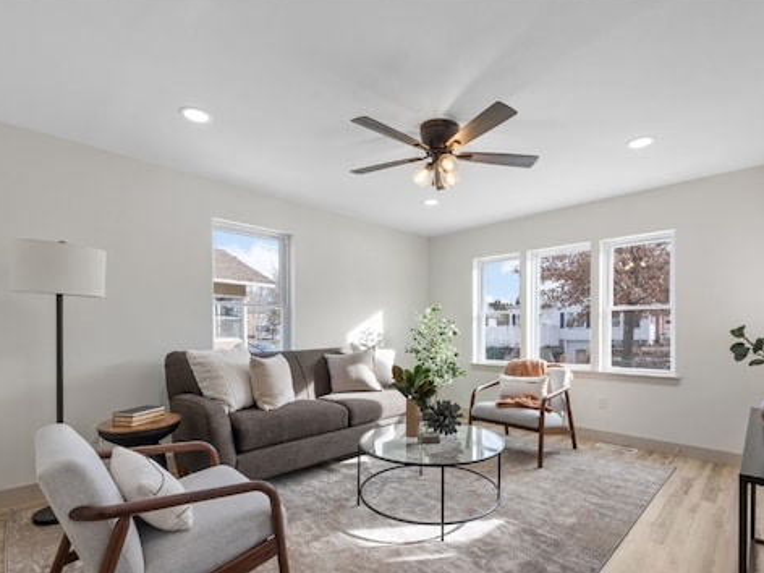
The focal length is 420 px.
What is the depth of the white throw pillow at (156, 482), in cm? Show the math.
Edges: (111, 449), (190, 529)
True span ~ 39.3 cm
Span in the image = sqrt((190 - 111)**2 + (529 - 449)**2) = 112 px
Distance = focal length * true span / span in the image = 420 * 39.3 / 112 = 147.4 cm
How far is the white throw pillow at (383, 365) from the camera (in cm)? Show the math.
Edges: (385, 348), (383, 387)
True span ~ 39.5 cm
Span in the image = sqrt((385 - 383)**2 + (387 - 348)**2) = 39 px
Distance = focal length * true span / span in the image = 420 * 39.5 / 39 = 425.4 cm
